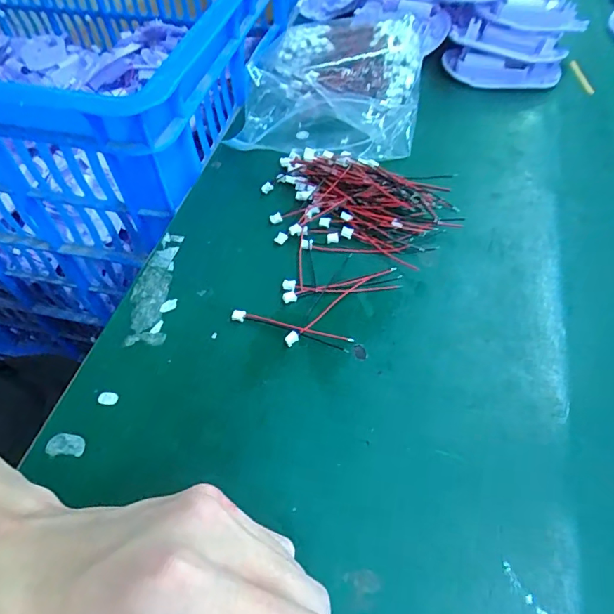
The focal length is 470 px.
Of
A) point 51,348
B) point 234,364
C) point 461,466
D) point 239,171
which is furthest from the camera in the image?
point 51,348

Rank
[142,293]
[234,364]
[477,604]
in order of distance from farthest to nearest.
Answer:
[142,293] → [234,364] → [477,604]

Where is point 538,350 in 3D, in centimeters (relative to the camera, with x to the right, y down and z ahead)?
(12.2, 2.3, 24.8)

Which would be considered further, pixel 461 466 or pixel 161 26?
pixel 161 26

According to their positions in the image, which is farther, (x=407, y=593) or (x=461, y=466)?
(x=461, y=466)

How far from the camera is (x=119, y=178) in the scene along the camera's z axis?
32.6 centimetres

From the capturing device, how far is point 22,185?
14.36 inches

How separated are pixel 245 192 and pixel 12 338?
44.4cm

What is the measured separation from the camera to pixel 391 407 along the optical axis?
237 millimetres

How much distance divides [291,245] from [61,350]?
43.6 cm

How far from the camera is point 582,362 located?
24.2 cm

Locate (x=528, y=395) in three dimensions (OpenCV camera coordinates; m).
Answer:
(0.111, 0.045, 0.235)

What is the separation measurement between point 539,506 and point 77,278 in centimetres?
43.3

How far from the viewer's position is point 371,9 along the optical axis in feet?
1.42

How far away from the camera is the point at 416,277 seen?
0.916 feet

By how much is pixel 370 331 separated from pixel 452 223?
0.10 metres

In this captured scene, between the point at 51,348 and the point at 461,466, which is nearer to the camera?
the point at 461,466

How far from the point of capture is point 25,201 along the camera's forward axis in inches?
14.93

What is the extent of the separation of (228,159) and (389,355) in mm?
199

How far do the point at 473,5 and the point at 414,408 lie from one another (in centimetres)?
35.2

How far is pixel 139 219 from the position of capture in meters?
0.36

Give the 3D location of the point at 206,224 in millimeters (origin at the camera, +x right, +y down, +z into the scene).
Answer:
(-68, -56, 319)

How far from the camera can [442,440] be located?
8.83 inches
